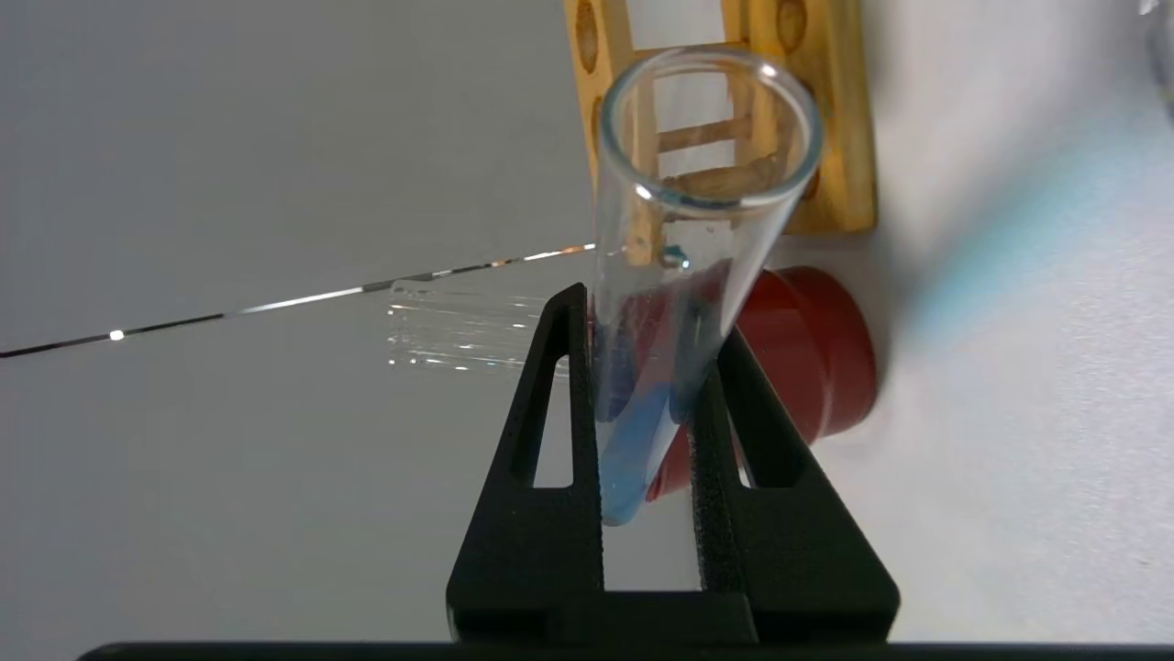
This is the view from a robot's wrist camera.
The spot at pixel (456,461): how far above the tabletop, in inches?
6.4 inches
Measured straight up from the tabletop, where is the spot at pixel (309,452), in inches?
9.9 inches
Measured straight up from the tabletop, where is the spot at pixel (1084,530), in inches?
0.0 inches
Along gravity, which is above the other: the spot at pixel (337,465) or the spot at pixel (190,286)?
the spot at pixel (190,286)
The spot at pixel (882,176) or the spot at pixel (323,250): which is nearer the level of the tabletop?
the spot at pixel (882,176)
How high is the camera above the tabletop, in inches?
5.8 inches
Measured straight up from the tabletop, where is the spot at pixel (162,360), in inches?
12.4 inches
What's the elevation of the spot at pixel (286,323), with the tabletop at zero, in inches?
9.6 inches
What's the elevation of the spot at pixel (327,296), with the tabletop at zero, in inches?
8.5 inches
